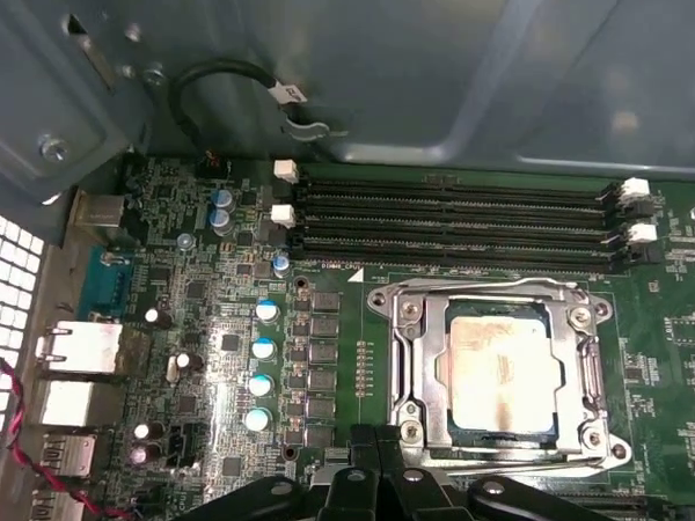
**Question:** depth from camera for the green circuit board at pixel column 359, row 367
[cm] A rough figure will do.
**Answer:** 18 cm

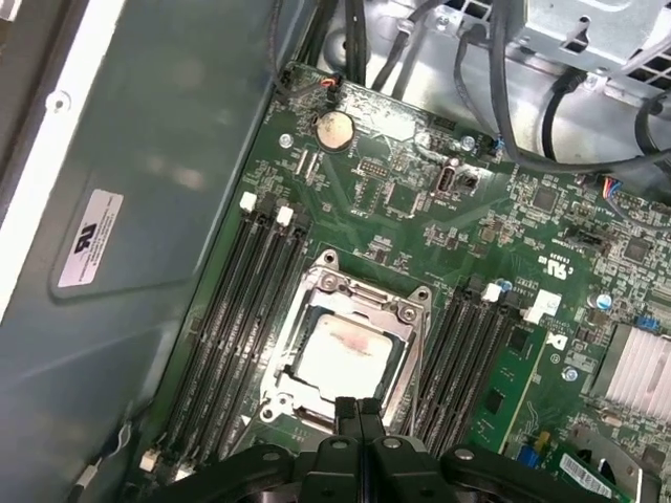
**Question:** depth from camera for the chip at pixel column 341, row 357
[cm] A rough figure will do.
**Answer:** 22 cm

